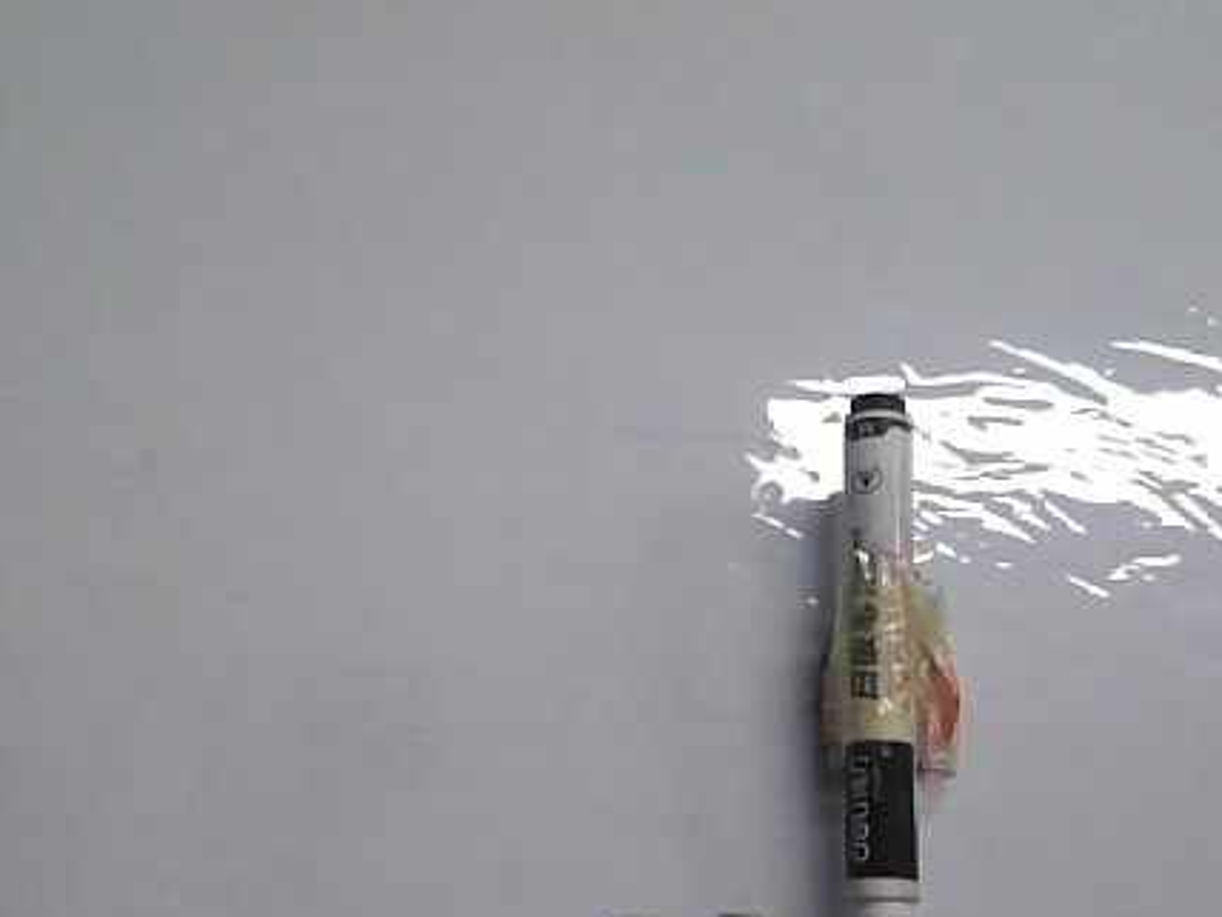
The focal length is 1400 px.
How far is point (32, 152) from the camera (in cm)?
36.0
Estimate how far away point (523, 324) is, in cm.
34.9
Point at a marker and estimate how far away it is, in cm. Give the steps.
Location: (875, 569)
Edges: (847, 715), (916, 715)
Size in the image = 916 − 847 = 69 px
Actual size ≈ 1.4 cm
Distance = focal length × actual size / size in the image = 1400 × 1.4 / 69 = 28.4 cm
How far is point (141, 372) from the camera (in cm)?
33.9
